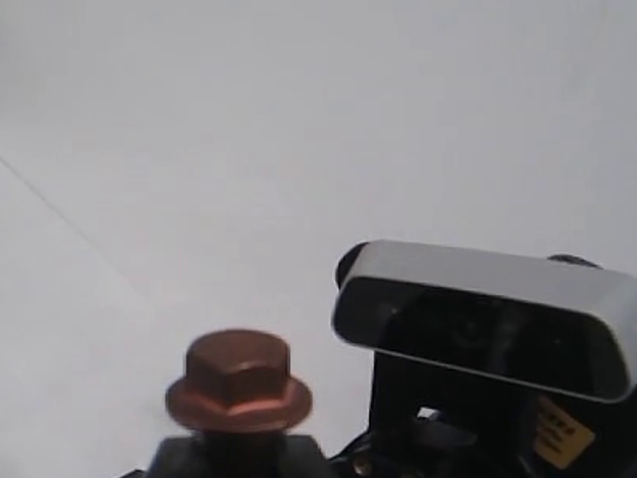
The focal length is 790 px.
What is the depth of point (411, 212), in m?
0.661
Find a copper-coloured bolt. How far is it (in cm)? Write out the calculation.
Location: (238, 387)
Endpoints: (239, 329), (239, 433)
Size in pixels = 433 − 329 = 104 px
Physical size ≈ 1.4 cm
Distance = focal length × physical size / size in pixels = 790 × 1.4 / 104 = 10.6 cm
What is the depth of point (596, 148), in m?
0.606
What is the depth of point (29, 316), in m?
0.635
